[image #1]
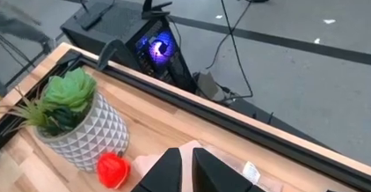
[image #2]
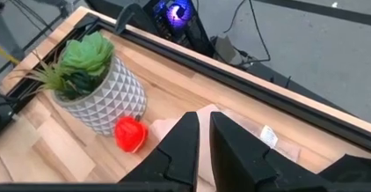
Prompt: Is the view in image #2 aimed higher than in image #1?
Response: no

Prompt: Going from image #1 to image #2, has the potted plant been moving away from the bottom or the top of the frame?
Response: the bottom

